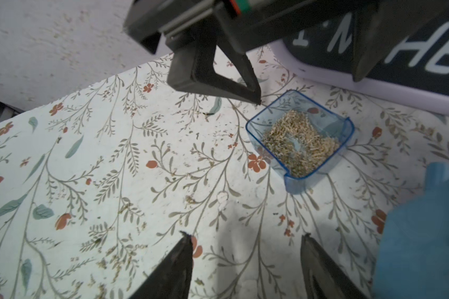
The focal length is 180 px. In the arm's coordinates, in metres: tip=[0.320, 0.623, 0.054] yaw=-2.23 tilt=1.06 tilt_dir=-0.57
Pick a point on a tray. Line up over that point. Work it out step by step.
Tray: pixel (299, 141)
Where the gripper would land: (253, 253)
Gap right in the picture ≈ 0.039 m
Gap up in the picture ≈ 0.076 m
Picture right, in the arm's axes = (cos(yaw), sin(yaw)) = (cos(-2.23), sin(-2.23)) = (-0.612, -0.790)
Picture up, in the arm's axes = (-sin(yaw), cos(yaw)) = (0.790, -0.612)
Move = gap right × picture right + gap up × picture up = 0.039 × (-0.612, -0.790) + 0.076 × (0.790, -0.612) = (0.036, -0.077) m
Target = tip + move = (0.320, 0.623) + (0.036, -0.077) = (0.356, 0.546) m
Length of the move = √(0.036² + (-0.077)²) = 0.085 m
Lined up to begin with (within 0.02 m)? 0.085 ≥ 0.02, so no
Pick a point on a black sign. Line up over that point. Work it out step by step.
Black sign: pixel (407, 83)
Where the gripper would land: (253, 253)
Gap right in the picture ≈ 0.114 m
Gap up in the picture ≈ 0.095 m
Picture right, in the arm's axes = (cos(yaw), sin(yaw)) = (cos(-2.23), sin(-2.23)) = (-0.612, -0.790)
Picture up, in the arm's axes = (-sin(yaw), cos(yaw)) = (0.790, -0.612)
Move = gap right × picture right + gap up × picture up = 0.114 × (-0.612, -0.790) + 0.095 × (0.790, -0.612) = (0.005, -0.148) m
Target = tip + move = (0.320, 0.623) + (0.005, -0.148) = (0.325, 0.475) m
Length of the move = √(0.005² + (-0.148)²) = 0.148 m
Lined up to begin with (within 0.02 m)? 0.148 ≥ 0.02, so no
